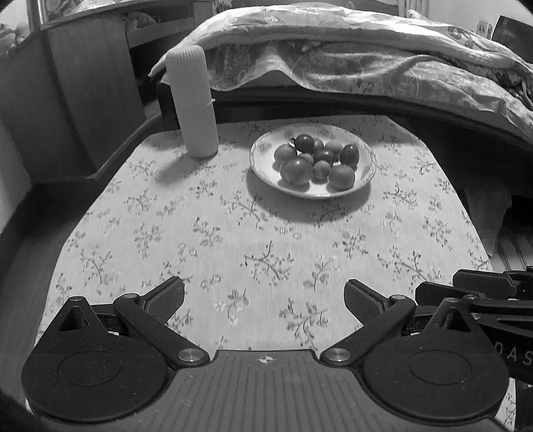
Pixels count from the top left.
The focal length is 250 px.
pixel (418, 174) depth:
349 mm.
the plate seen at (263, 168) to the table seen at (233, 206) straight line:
73 mm.
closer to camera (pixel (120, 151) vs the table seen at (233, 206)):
The table seen at (233, 206).
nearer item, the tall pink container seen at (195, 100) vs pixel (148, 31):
The tall pink container seen at (195, 100).
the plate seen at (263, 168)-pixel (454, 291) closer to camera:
Pixel (454, 291).
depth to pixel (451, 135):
398 mm.
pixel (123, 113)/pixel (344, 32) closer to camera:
Pixel (344, 32).
